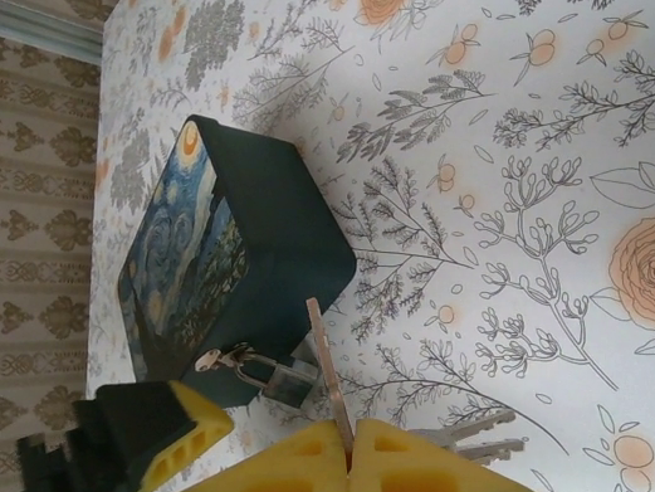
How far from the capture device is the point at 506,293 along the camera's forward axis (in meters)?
0.213

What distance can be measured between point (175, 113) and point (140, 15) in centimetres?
22.4

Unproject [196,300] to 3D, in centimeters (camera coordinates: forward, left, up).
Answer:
(28.1, 7.5, -3.1)

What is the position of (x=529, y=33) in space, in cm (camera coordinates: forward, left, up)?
(21.4, -8.9, 9.3)

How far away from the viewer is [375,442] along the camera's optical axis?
8.0 cm

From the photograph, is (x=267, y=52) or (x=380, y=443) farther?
(x=267, y=52)

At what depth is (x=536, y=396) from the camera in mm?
197

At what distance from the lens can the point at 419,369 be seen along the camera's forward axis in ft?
0.809

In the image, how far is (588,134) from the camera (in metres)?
0.190

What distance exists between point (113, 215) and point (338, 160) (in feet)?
1.571

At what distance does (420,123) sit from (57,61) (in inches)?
31.64

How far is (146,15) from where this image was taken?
635 millimetres

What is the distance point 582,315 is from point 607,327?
0.033 ft

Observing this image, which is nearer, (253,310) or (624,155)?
(624,155)

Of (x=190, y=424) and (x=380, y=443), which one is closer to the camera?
(x=380, y=443)

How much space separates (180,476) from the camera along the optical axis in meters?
0.458

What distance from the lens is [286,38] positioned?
1.214 feet
